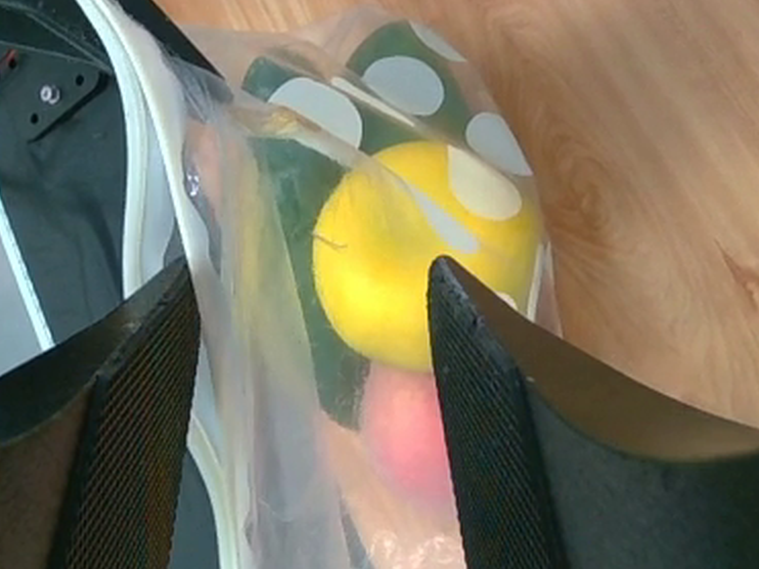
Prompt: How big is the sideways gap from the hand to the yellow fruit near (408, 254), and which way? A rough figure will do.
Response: My estimate is 3 cm right.

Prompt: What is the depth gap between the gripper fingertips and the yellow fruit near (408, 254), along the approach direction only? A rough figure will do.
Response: 5 cm more.

